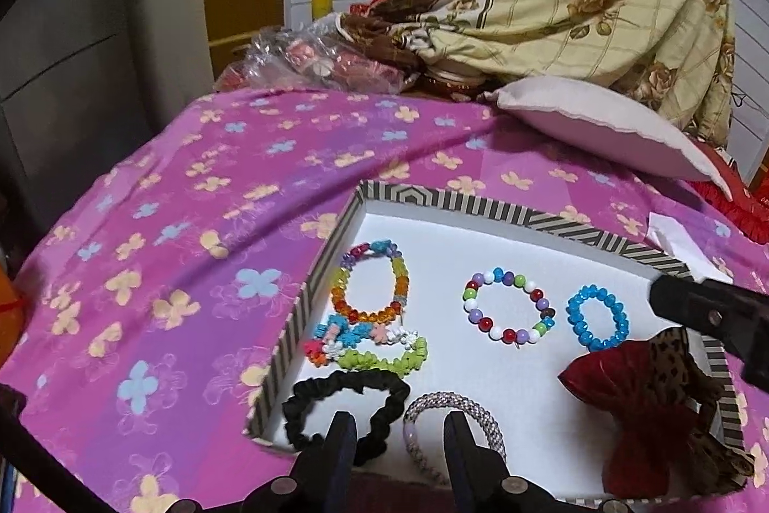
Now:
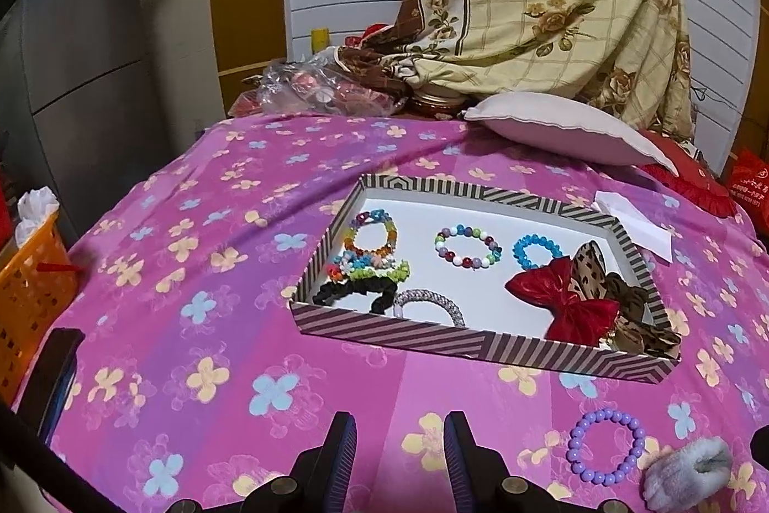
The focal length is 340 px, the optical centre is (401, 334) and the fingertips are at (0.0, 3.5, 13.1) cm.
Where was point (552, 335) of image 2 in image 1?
[618, 462]
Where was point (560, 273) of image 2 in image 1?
[635, 367]
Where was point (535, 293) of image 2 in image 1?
[601, 392]
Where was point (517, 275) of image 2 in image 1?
[577, 360]
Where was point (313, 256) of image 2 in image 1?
[286, 325]
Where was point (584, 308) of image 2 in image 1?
[659, 422]
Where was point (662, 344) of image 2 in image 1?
[731, 469]
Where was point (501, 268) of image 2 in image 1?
[553, 344]
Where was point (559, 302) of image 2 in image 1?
[631, 410]
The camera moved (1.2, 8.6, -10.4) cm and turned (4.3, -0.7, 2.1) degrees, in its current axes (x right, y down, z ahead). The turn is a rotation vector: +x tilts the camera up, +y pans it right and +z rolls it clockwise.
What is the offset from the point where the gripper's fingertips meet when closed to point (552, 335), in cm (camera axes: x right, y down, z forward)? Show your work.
In image 1: (618, 462)
Lens distortion: too large to triangulate
Depth ≈ 26.4 cm
Right of the camera ≈ 12.5 cm
Down from the camera ≈ 0.1 cm
Offset = (right, down, depth) - fingertips = (12.5, 0.1, 26.4) - (0.0, 3.5, 13.1) = (12.5, -3.4, 13.3) cm
Between the fingers? no
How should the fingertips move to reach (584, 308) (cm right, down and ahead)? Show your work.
In image 1: (659, 422)
Lens distortion: too large to triangulate
Depth ≈ 26.9 cm
Right of the camera ≈ 16.1 cm
Down from the camera ≈ -2.2 cm
Offset = (right, down, depth) - fingertips = (16.1, -2.2, 26.9) - (0.0, 3.5, 13.1) = (16.1, -5.7, 13.8) cm
Between the fingers? no
